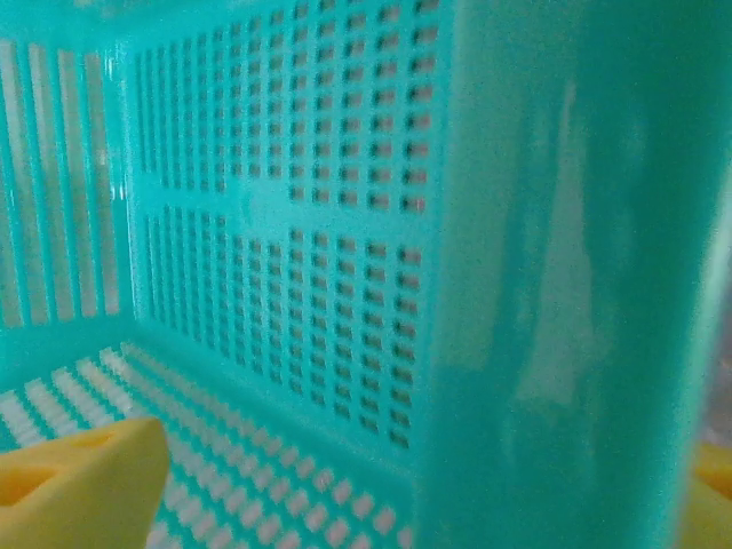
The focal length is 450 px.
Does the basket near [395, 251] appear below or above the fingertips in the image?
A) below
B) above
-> B) above
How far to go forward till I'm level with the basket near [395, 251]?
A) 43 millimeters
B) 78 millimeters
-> B) 78 millimeters
